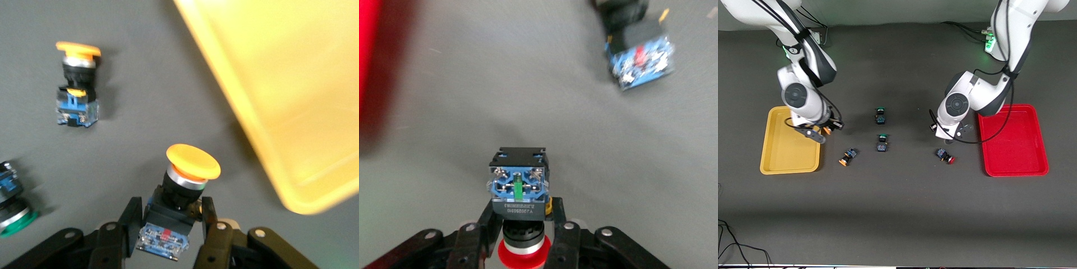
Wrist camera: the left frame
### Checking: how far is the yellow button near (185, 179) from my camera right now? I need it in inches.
5.5

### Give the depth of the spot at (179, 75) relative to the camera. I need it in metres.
0.240

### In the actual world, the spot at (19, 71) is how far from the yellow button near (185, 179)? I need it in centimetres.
21.7

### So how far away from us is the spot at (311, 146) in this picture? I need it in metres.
0.273

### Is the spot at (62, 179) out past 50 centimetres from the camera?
No

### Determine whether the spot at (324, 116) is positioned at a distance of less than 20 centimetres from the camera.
No

